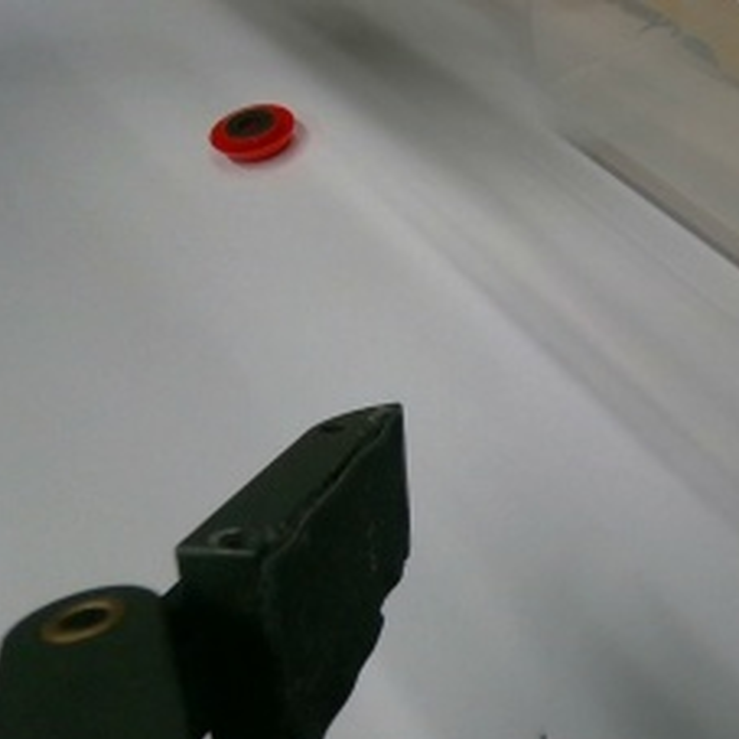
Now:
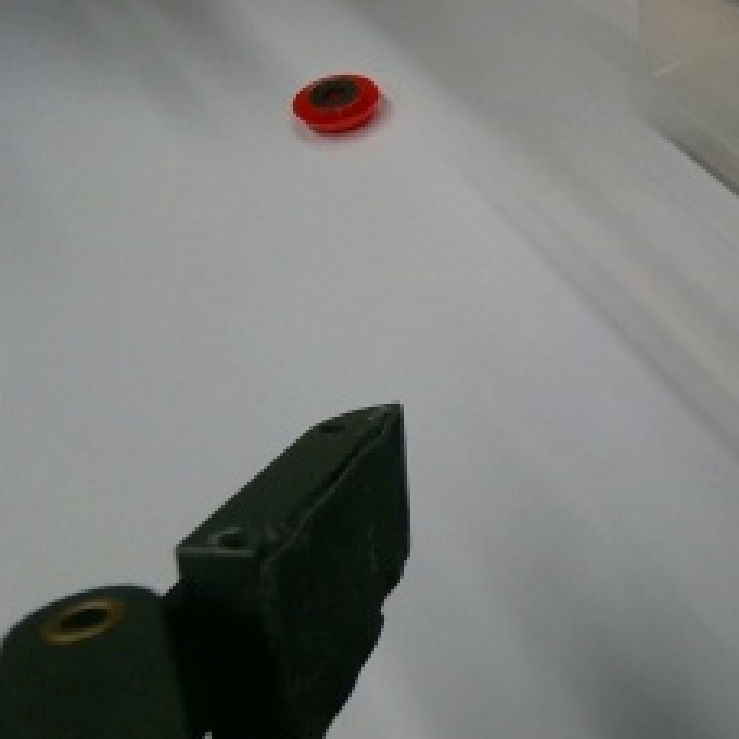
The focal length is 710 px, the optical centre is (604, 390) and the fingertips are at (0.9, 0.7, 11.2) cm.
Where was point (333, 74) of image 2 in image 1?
[249, 105]
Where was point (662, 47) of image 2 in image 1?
[564, 57]
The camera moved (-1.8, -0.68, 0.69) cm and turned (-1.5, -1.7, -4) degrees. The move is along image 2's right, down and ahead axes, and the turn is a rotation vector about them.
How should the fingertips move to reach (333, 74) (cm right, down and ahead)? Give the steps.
In image 1: (249, 105)
Lens distortion: small
Without the rotation = (249, 105) rotated by (1.5, 1.7, 4) degrees = (292, 64)
Disparity in x = 292 − 333 = -41 px
Pixels from centre = 292 − 604 = -312 px
Depth = (focal length × move right − pixels from centre × move ahead) / disparity = (710 × (-1.8) − (-312) × 0.69) / (-41) = (-1278 − (-215.28)) / (-41) = -1062.72 / (-41) = 25.9 cm
Right of the camera = (x − centre x) × depth / focal length = (333 − 604) × 25.9 / 710 = -9.9 cm
Down from the camera = (y − centre y) × depth / focal length = (74 − 390) × 25.9 / 710 = -11.5 cm
Offset = (right, down, depth) − fingertips = (-9.9, -11.5, 25.9) − (0.9, 0.7, 11.2) = (-10.8, -12.2, 14.7) cm
Between the fingers? no
